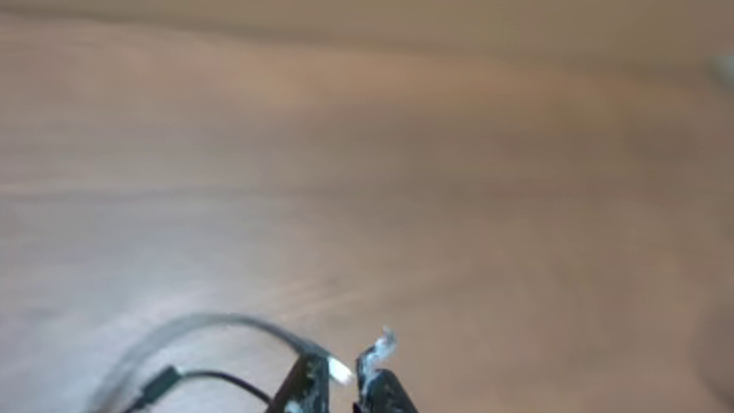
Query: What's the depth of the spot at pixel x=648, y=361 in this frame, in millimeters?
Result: ~709 mm
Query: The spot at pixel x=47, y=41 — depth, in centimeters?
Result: ~53 cm
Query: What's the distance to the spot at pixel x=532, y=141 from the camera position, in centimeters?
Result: ~76 cm
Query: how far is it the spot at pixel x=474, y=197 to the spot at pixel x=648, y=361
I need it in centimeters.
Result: ~26 cm
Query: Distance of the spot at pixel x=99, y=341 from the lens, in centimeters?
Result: ~47 cm
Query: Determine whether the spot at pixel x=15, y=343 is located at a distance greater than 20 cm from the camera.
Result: yes
